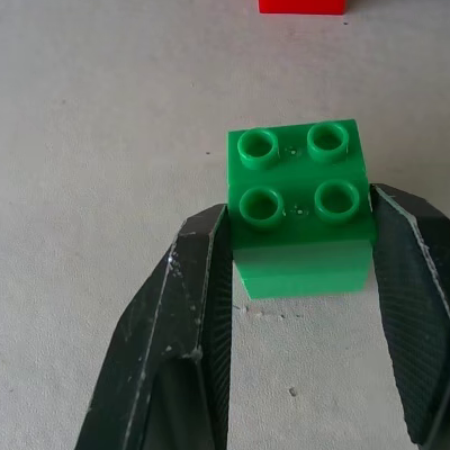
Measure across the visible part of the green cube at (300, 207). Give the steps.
True size ≈ 4.2 cm
Opposite edges: (293, 126), (308, 294)
Size in pixels = √((308 - 293)² + (294 - 126)²) = 169 px
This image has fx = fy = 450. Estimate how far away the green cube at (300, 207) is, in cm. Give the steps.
Depth = focal length × true size / size in pixels = 450 × 4.2 / 169 = 11.2 cm
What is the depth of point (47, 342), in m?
0.126
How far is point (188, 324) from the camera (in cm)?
6.4
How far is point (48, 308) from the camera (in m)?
0.129
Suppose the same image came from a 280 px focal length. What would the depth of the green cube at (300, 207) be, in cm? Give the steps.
Depth = focal length × true size / size in pixels = 280 × 4.2 / 169 = 7.0 cm
